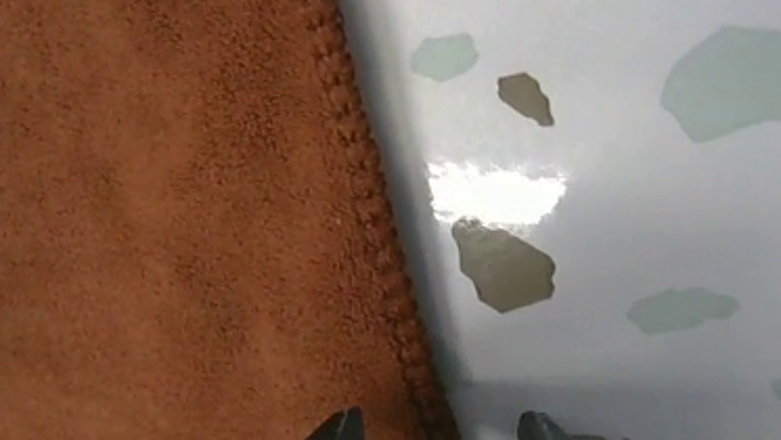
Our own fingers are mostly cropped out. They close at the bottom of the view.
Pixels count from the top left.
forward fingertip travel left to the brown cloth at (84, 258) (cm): 4.1
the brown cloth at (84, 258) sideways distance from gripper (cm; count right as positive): -7.6
